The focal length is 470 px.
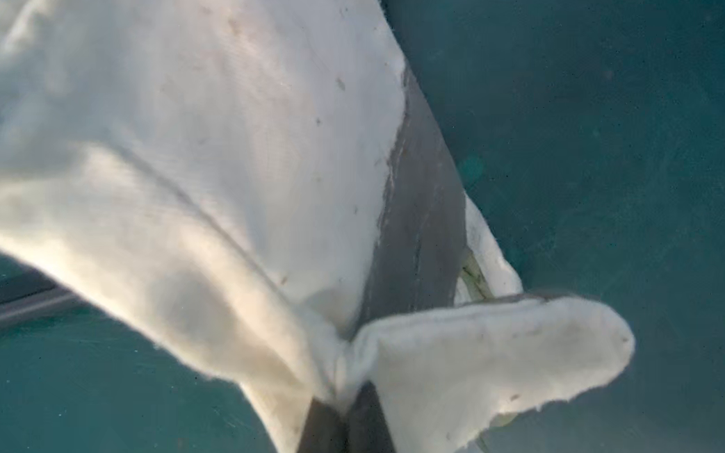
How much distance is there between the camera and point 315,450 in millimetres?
83

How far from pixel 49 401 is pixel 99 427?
5.4 centimetres

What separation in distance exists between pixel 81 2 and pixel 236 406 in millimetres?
294

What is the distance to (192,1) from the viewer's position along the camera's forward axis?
8.6 cm

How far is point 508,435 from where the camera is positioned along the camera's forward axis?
0.273 m

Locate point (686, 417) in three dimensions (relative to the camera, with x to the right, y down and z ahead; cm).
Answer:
(15.4, 8.3, 25.1)

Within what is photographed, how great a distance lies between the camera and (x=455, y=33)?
306 millimetres

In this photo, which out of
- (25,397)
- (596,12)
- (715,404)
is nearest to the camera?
(715,404)

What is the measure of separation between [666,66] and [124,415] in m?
0.410

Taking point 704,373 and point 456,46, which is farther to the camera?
point 456,46

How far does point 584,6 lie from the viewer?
28.4cm

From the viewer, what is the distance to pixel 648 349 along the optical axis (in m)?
0.258

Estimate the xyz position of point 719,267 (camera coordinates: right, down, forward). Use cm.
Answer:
(17.8, 1.7, 25.2)

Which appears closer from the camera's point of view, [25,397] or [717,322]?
[717,322]

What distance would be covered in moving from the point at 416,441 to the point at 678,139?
239mm

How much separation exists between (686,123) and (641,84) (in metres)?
0.030

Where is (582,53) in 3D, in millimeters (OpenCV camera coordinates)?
(133, -99, 281)

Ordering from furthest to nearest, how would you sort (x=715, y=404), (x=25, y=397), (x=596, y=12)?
1. (x=25, y=397)
2. (x=596, y=12)
3. (x=715, y=404)

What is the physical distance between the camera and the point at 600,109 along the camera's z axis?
274 millimetres

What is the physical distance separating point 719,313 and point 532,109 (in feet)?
0.436

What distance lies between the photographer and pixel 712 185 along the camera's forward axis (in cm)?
25.5

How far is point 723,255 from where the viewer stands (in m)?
0.252

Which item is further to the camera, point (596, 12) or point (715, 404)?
point (596, 12)
